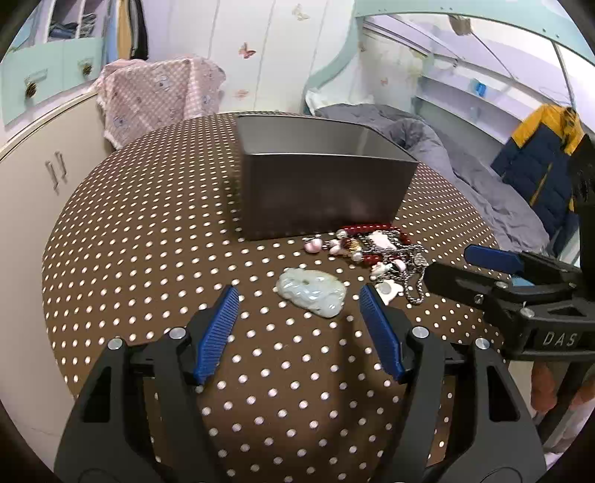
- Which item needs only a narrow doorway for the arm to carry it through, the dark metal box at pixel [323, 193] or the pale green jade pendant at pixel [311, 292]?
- the pale green jade pendant
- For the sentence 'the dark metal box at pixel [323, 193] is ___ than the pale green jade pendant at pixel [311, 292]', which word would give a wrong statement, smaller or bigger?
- smaller
